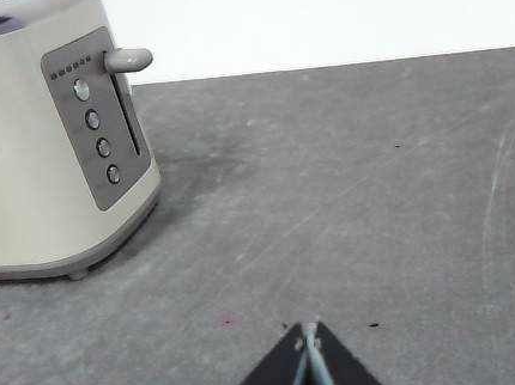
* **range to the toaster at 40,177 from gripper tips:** 11.2 in.
